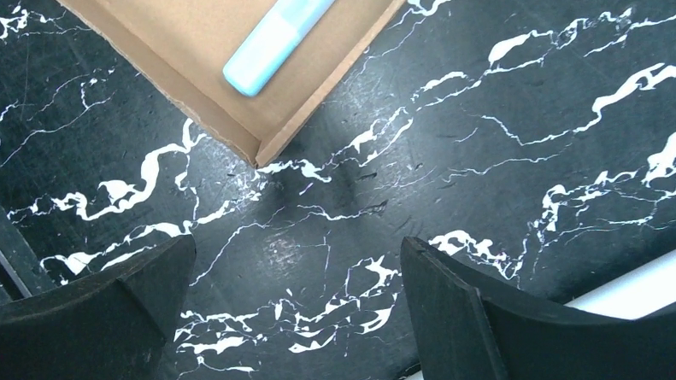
Measured against the claw, the box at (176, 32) lies left.
The highlighter lies roughly 127 mm from the fingertips.
In camera coordinates, the box has a depth of 221 mm.
